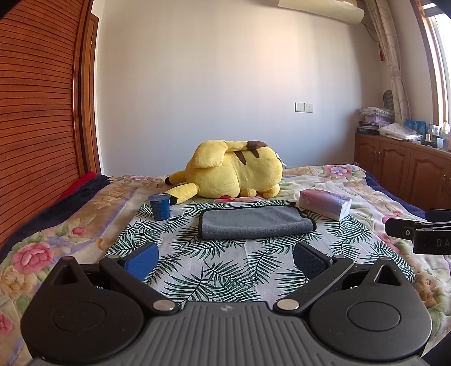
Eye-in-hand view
**Question:** Between the yellow plush toy seen at 234,173 and the tissue pack seen at 324,203, which one has the shorter length in reality?
1: the tissue pack 2: the yellow plush toy
**Answer:** 1

**Question:** Is the tissue pack seen at 324,203 found to the left or right of the palm-leaf cloth seen at 225,270 in this wrist-cam image?
1: left 2: right
**Answer:** 2

**Question:** Quick one: is the palm-leaf cloth seen at 225,270 farther from the lens than the yellow plush toy seen at 234,173, or closer?
1: farther 2: closer
**Answer:** 2

**Question:** The grey towel seen at 255,224 stays where it is. Does the blue cup seen at 160,207 need to be moved left or right to reach it?
1: left 2: right
**Answer:** 2

**Question:** Measured from the palm-leaf cloth seen at 225,270, is the blue cup seen at 160,207 up or down in the camera frame?
1: down 2: up
**Answer:** 2

**Question:** Someone wants to drag the blue cup seen at 160,207 to the yellow plush toy seen at 234,173. Do they drag it right or left in the picture?
1: right 2: left
**Answer:** 1

**Question:** is the palm-leaf cloth seen at 225,270 farther from the camera than the blue cup seen at 160,207 or closer? pick one please
1: closer 2: farther
**Answer:** 1

**Question:** In image coordinates, must the yellow plush toy seen at 234,173 move up or down to reach the palm-leaf cloth seen at 225,270?
1: up 2: down
**Answer:** 2

